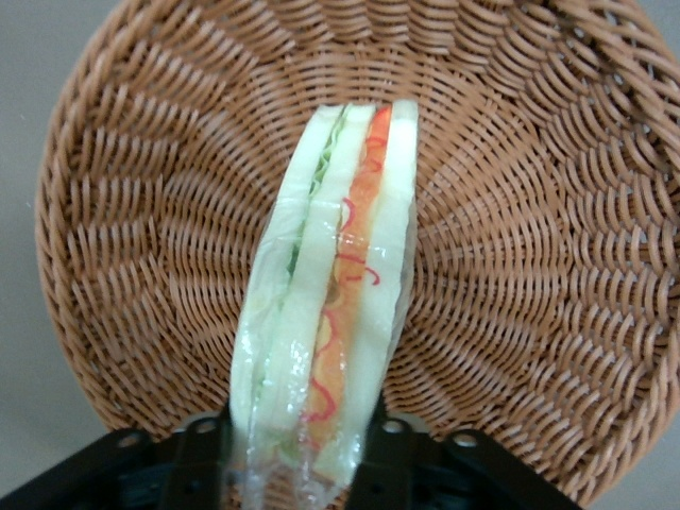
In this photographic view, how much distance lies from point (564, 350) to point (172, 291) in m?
0.213

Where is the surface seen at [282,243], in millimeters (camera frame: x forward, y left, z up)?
(144, 21, 6)

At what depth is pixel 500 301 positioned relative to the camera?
20.9 cm

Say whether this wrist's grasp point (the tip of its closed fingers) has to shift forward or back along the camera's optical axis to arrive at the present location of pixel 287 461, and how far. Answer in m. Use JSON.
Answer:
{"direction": "back", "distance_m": 0.045}

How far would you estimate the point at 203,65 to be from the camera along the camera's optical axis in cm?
18.8

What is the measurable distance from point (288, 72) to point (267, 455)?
6.58 inches

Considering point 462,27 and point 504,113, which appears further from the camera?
point 504,113

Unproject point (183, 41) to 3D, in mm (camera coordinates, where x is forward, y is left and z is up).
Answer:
(176, 69, 94)

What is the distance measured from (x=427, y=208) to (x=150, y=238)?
15.2cm

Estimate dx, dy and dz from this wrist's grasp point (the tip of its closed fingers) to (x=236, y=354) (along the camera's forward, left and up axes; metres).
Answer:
(-0.034, 0.021, 0.023)

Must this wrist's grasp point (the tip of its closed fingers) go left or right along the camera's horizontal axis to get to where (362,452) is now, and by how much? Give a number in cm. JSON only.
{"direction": "right", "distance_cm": 1.8}

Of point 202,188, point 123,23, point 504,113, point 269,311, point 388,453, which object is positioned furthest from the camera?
point 202,188

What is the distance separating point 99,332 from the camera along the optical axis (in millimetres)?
211

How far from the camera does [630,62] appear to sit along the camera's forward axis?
0.140 m

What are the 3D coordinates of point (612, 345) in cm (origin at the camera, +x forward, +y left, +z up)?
(18.6, -12.2, -3.9)

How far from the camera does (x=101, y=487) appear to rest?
9.5cm

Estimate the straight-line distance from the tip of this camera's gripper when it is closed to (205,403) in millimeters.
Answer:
104

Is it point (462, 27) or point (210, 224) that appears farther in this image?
point (210, 224)

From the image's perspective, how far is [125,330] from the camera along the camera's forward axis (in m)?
0.220

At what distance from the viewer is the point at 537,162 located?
0.193 metres

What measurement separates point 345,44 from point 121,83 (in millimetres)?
102

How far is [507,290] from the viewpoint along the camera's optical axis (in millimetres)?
208

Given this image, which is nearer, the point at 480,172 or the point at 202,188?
the point at 480,172

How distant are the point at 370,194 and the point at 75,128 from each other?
13.2cm

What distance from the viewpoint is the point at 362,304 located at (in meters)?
0.134

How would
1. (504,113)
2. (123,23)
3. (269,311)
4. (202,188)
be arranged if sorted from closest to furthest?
(269,311) → (123,23) → (504,113) → (202,188)

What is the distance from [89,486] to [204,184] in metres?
0.156
